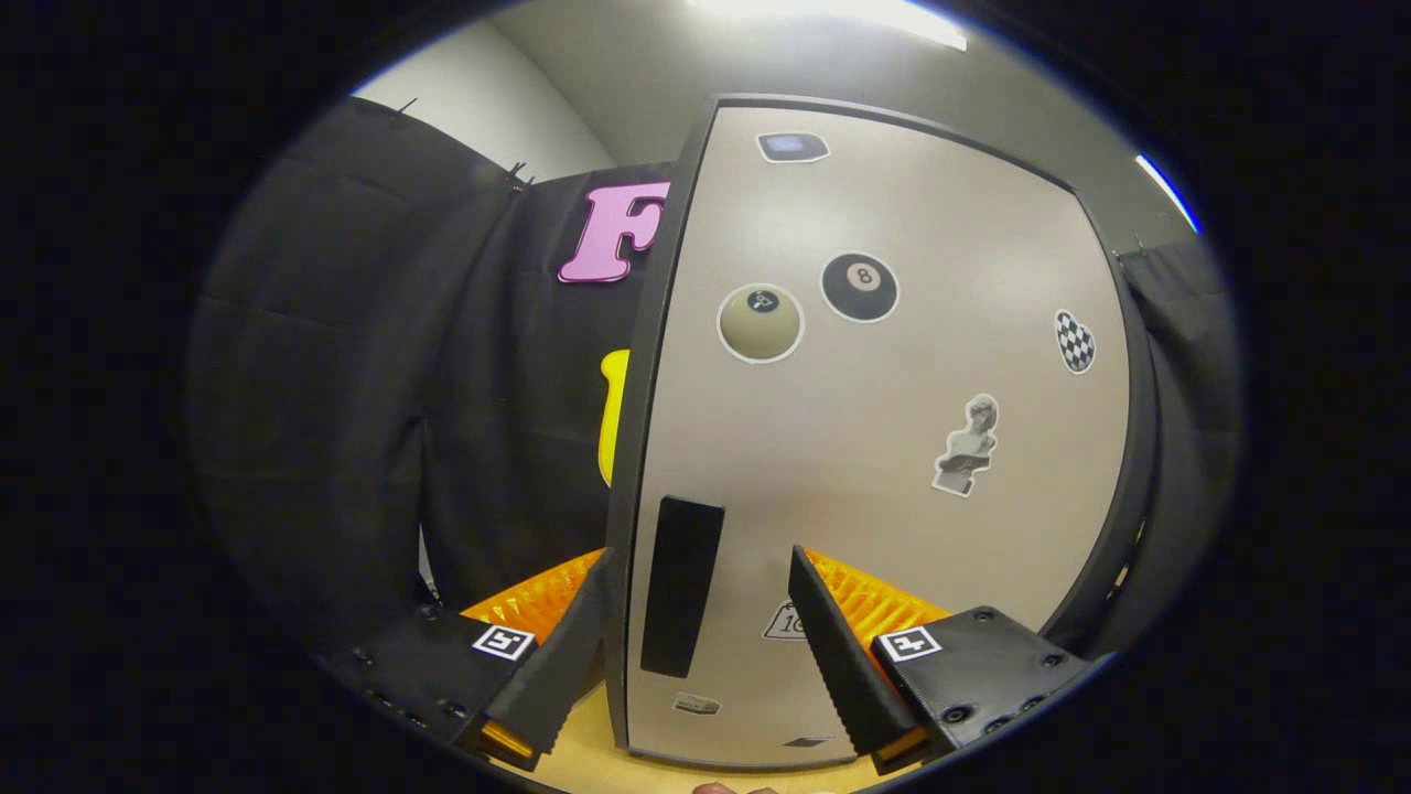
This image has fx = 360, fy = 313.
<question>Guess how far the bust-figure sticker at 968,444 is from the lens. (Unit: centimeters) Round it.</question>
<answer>16cm.</answer>
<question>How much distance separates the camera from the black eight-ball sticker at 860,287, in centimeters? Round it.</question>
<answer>17cm.</answer>
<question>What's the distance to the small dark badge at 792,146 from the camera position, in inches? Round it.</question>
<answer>7in.</answer>
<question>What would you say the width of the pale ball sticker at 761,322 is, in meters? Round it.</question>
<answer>0.04m.</answer>
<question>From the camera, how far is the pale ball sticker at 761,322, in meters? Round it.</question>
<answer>0.18m.</answer>
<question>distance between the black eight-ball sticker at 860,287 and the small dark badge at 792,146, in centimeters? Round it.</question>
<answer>14cm.</answer>
